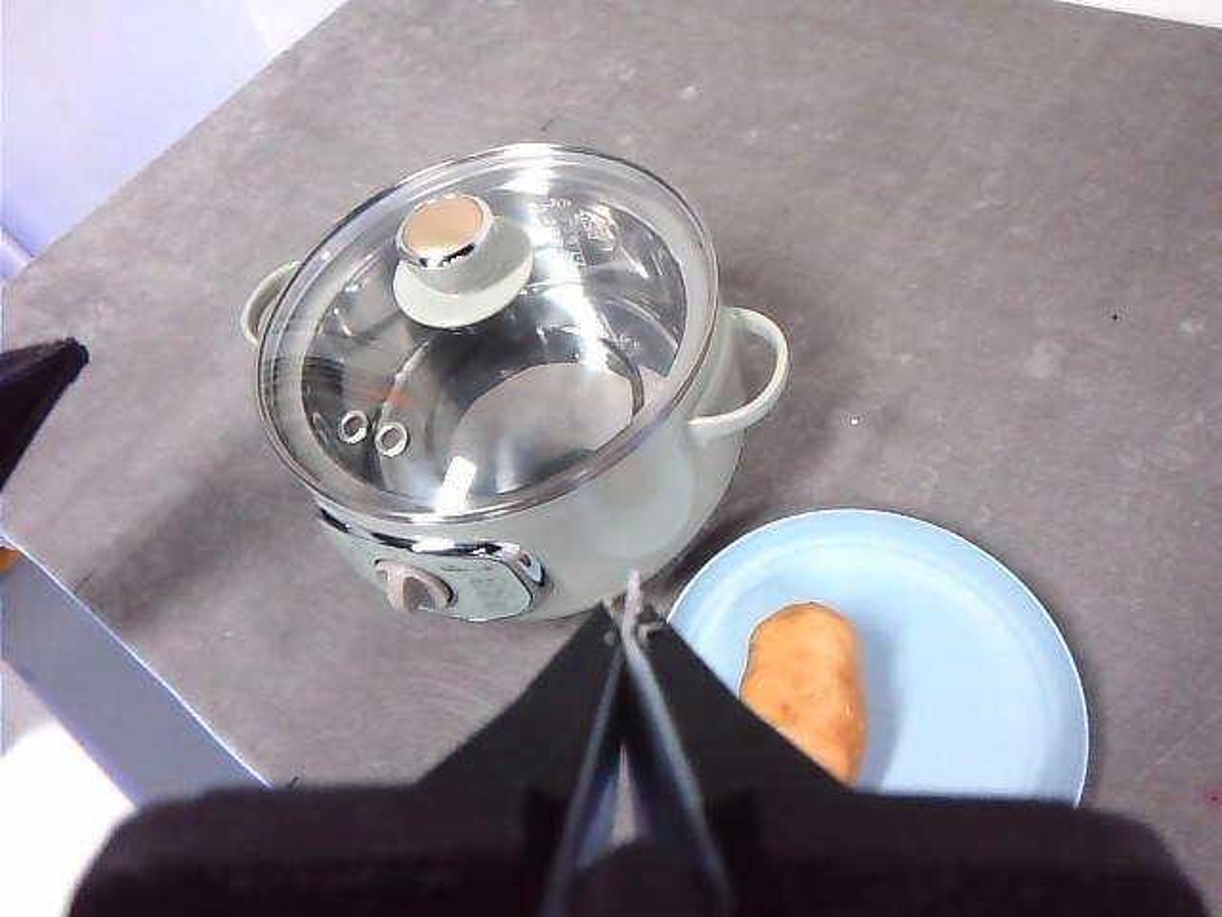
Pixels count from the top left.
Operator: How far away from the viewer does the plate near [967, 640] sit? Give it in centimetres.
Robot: approx. 43.2 centimetres
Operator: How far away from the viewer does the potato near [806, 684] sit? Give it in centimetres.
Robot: approx. 38.7 centimetres
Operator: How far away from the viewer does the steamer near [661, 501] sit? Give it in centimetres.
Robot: approx. 42.5 centimetres
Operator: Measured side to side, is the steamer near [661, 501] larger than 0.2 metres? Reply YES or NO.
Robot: YES
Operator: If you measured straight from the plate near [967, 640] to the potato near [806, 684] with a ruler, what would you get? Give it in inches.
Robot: approx. 4.0 inches
